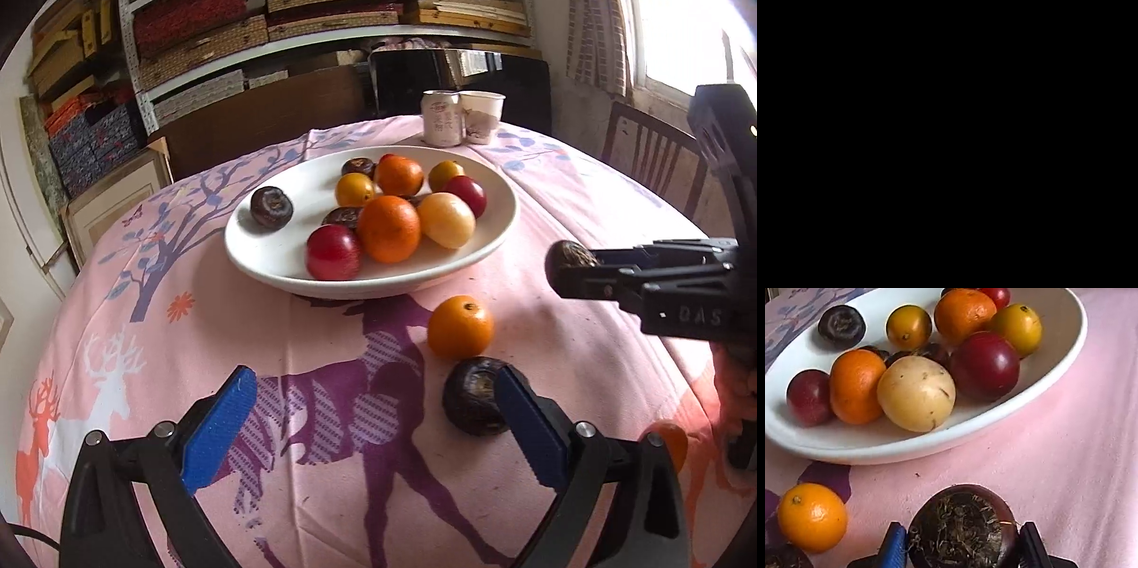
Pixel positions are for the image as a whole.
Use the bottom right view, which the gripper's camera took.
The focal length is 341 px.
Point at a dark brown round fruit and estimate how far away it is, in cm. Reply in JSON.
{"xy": [962, 542], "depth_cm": 10.3}
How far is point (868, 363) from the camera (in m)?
0.190
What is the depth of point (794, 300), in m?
0.542
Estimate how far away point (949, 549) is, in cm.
10.3
